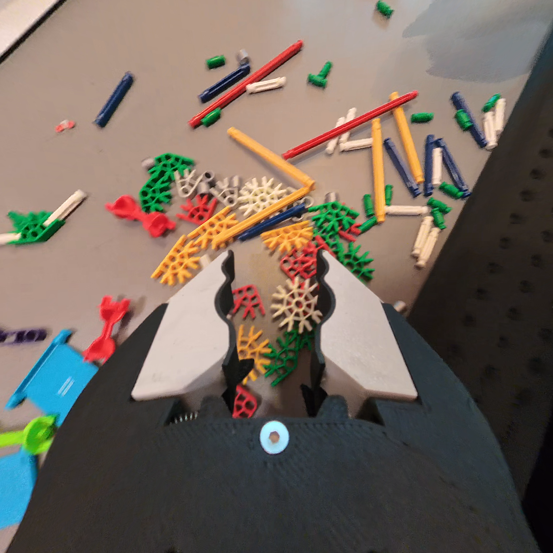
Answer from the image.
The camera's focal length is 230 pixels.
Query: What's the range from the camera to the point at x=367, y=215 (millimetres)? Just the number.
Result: 182
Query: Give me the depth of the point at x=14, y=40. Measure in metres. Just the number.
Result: 0.201
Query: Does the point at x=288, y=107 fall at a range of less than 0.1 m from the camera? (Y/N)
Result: N
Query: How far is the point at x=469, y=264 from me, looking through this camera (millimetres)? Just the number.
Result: 161
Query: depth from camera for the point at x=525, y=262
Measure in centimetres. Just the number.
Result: 16.0
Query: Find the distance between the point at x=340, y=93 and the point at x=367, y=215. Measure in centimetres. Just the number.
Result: 11.9
